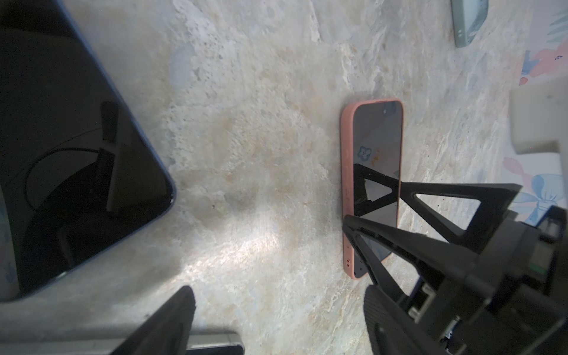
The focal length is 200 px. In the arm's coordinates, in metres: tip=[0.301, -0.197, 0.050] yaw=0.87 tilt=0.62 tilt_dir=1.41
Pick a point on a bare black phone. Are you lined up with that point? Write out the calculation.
Bare black phone: at (61, 154)
Where the gripper would land, going straight down: (244, 257)
Error right in the picture ≈ -0.072 m
Error up in the picture ≈ 0.064 m
Picture right, in the arm's axes = (cos(yaw), sin(yaw)) = (cos(0.87), sin(0.87)) = (0.645, 0.764)
Picture up, in the arm's axes = (-sin(yaw), cos(yaw)) = (-0.764, 0.645)
Move = error right × picture right + error up × picture up = -0.072 × (0.645, 0.764) + 0.064 × (-0.764, 0.645) = (-0.095, -0.014) m
Goal = tip + move = (0.301, -0.197) + (-0.095, -0.014) = (0.206, -0.211) m
Length of the move = √((-0.095)² + (-0.014)²) = 0.096 m
Lined up (within 0.02 m)? 0.096 ≥ 0.02, so no
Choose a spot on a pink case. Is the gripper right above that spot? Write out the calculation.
Pink case: at (345, 184)
Where the gripper would land, going straight down: (244, 257)
Error right in the picture ≈ 0.088 m
Error up in the picture ≈ 0.037 m
Picture right, in the arm's axes = (cos(yaw), sin(yaw)) = (cos(0.87), sin(0.87)) = (0.645, 0.764)
Picture up, in the arm's axes = (-sin(yaw), cos(yaw)) = (-0.764, 0.645)
Move = error right × picture right + error up × picture up = 0.088 × (0.645, 0.764) + 0.037 × (-0.764, 0.645) = (0.028, 0.091) m
Goal = tip + move = (0.301, -0.197) + (0.028, 0.091) = (0.329, -0.106) m
Length of the move = √(0.028² + 0.091²) = 0.095 m
Lined up (within 0.02 m)? 0.095 ≥ 0.02, so no
